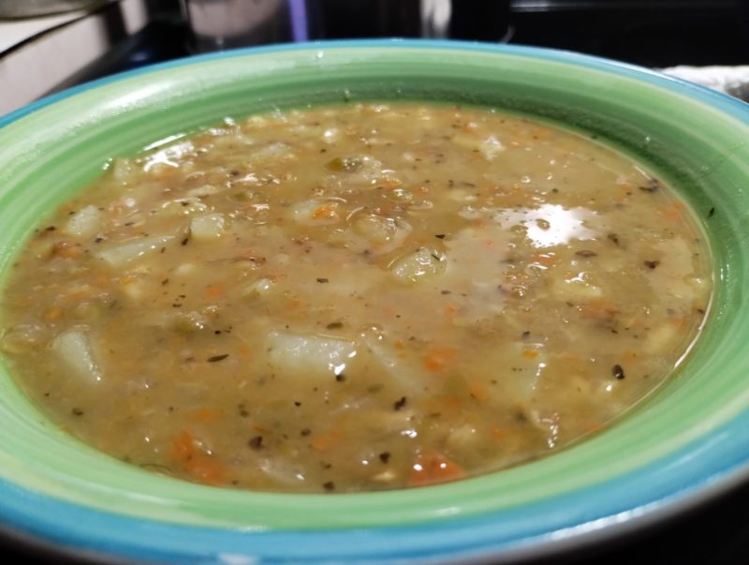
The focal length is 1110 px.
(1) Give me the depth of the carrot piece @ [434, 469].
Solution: 0.308 m.
